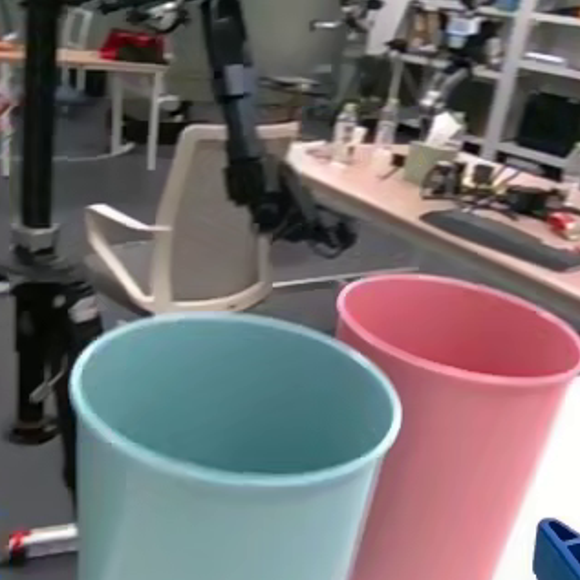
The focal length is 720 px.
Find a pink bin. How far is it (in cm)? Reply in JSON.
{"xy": [454, 478], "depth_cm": 43.6}
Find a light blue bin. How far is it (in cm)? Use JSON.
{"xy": [231, 542], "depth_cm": 30.4}
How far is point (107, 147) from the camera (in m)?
5.580
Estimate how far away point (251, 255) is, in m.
2.075
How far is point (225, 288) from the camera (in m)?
2.097
